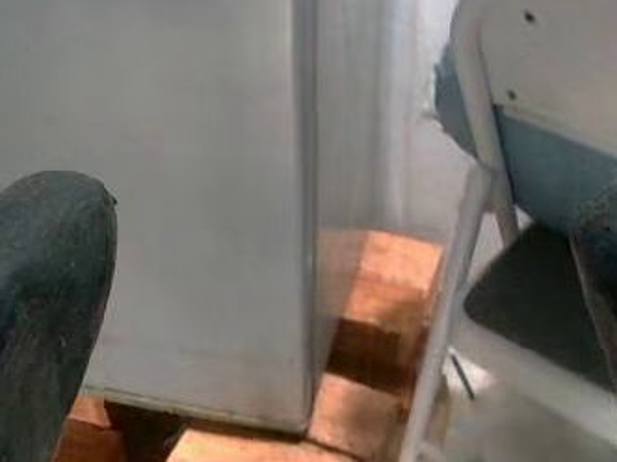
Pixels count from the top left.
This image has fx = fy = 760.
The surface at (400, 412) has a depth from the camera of 87.4 centimetres.
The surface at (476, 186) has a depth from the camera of 66.4 centimetres.
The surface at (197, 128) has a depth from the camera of 57.1 centimetres.
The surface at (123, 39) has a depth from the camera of 53.5 centimetres.
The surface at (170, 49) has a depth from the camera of 53.2 centimetres.
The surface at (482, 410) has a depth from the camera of 105.1 centimetres.
